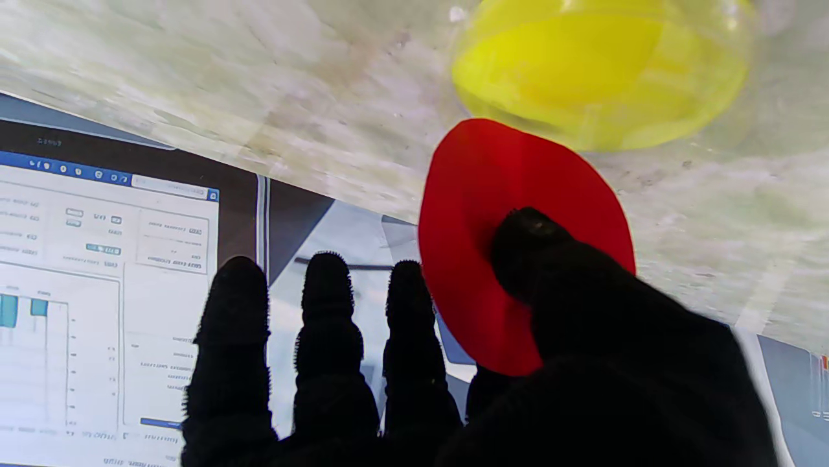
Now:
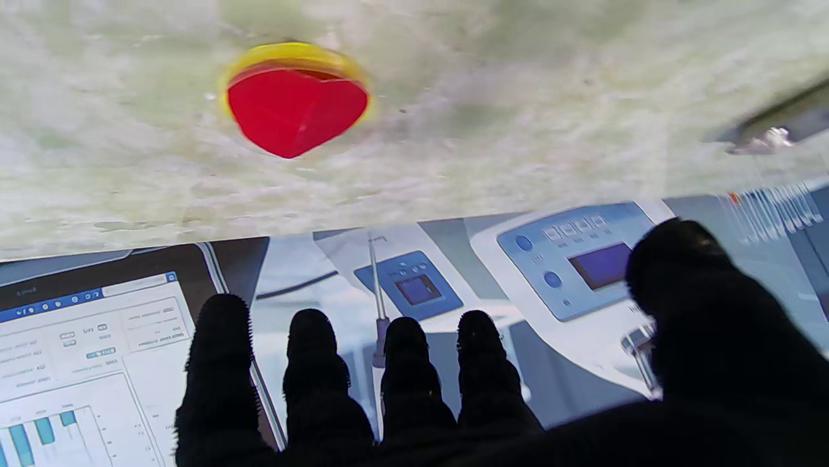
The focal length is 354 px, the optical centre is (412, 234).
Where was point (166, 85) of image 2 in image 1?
out of view
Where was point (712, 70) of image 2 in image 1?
out of view
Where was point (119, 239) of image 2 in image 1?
[176, 136]
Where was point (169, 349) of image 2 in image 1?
[179, 276]
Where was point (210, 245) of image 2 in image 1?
[269, 182]
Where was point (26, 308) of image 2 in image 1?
[41, 161]
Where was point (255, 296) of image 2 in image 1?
[294, 257]
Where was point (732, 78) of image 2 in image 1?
out of view
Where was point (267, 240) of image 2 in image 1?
[331, 201]
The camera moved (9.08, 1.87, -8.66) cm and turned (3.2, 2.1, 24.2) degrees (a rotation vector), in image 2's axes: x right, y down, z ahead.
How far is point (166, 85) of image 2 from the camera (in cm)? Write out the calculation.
Match in image 1: out of view, so can't triangulate
Depth by eye ≈ 17.3 cm
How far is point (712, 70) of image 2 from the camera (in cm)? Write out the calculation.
Match in image 1: out of view, so can't triangulate
Depth by eye ≈ 25.2 cm
